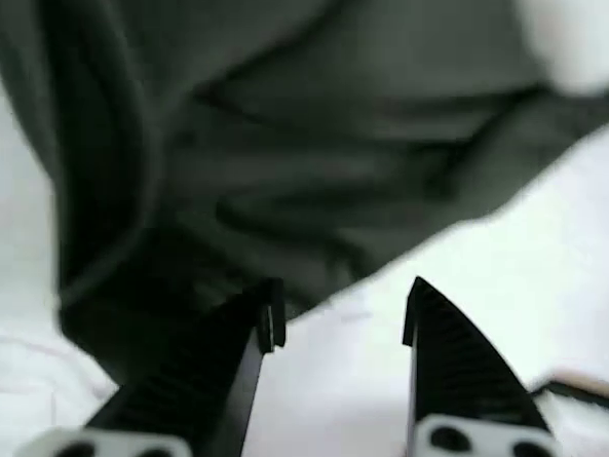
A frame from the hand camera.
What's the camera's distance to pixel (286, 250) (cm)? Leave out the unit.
15.5
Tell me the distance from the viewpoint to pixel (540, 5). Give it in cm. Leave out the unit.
12.1
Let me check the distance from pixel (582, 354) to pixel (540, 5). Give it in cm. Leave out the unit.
15.3
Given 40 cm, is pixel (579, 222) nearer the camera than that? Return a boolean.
true
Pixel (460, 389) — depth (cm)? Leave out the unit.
8.7
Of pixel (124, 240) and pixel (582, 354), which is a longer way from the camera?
pixel (582, 354)
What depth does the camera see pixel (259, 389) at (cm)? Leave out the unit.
19.8
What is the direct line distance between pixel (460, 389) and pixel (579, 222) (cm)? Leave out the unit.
10.8
